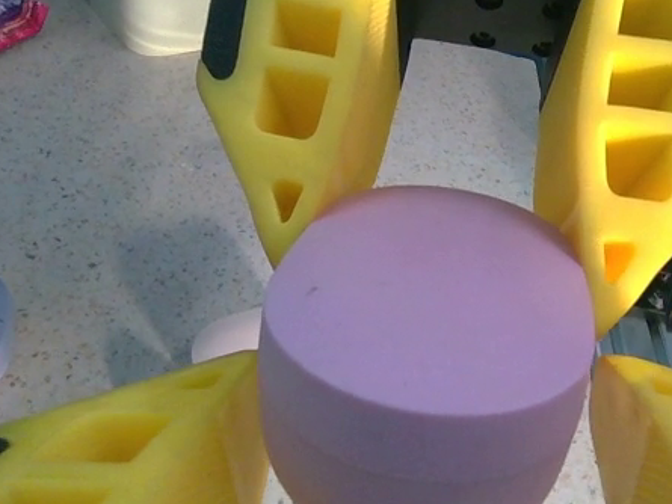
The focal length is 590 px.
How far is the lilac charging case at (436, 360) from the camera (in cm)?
7.0
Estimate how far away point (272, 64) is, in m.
0.088
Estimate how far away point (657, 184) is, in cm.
9.0
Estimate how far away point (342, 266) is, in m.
0.077
